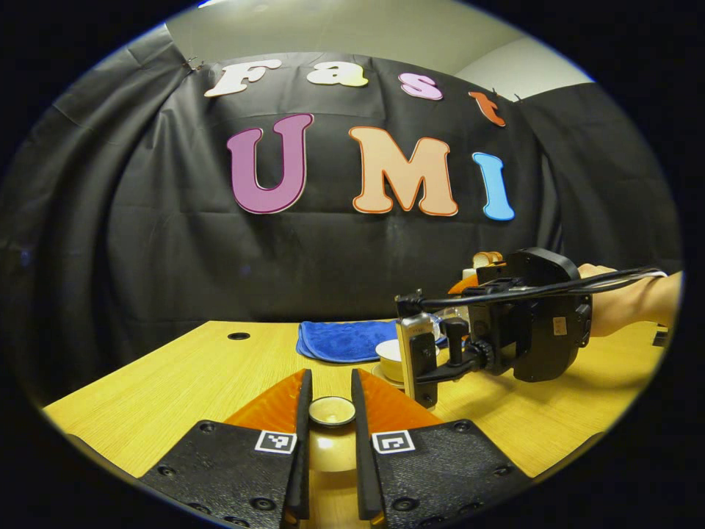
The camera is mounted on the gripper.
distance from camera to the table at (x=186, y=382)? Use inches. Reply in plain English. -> The estimated depth of the table at (x=186, y=382) from the camera is 8.9 in.
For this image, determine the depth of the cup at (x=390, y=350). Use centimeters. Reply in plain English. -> The cup at (x=390, y=350) has a depth from the camera of 29.2 cm.
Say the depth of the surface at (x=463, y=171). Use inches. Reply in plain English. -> The surface at (x=463, y=171) lies at roughly 26.6 in from the camera.
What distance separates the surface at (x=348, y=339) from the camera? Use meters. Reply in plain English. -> The estimated depth of the surface at (x=348, y=339) from the camera is 0.412 m.
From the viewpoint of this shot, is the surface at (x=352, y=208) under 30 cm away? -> no
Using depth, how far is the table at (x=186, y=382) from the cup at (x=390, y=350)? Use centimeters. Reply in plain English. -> The Euclidean distance from the table at (x=186, y=382) to the cup at (x=390, y=350) measures 29.3 cm.
